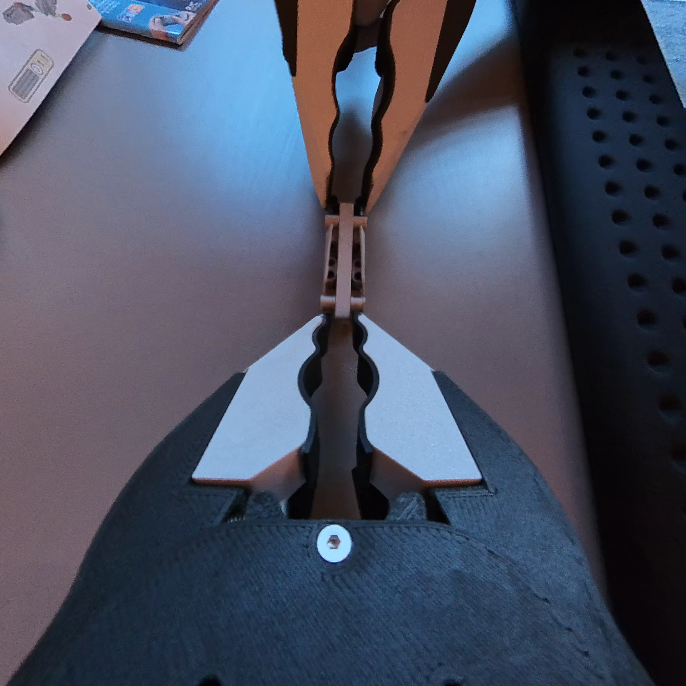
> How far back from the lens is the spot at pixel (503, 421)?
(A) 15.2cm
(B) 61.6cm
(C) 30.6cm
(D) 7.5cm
(A)
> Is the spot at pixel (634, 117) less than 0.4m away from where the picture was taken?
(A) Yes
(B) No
(A)
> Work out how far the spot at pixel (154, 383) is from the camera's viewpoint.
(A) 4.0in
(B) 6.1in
(B)
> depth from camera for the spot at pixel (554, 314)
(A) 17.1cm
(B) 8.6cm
(A)
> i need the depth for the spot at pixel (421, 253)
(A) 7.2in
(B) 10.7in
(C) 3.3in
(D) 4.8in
(A)
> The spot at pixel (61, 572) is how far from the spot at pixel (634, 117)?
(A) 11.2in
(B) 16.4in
(B)
